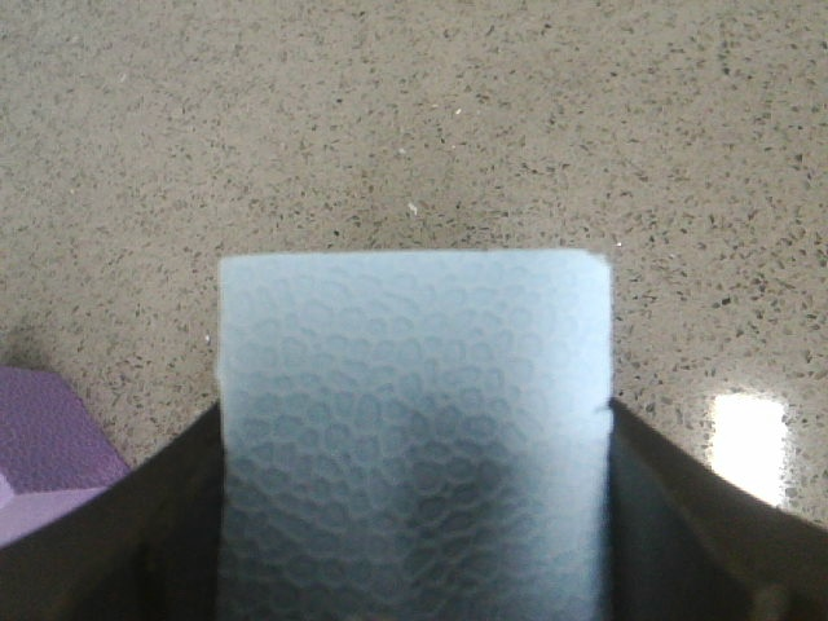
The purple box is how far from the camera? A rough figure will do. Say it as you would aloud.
Twenty-one centimetres
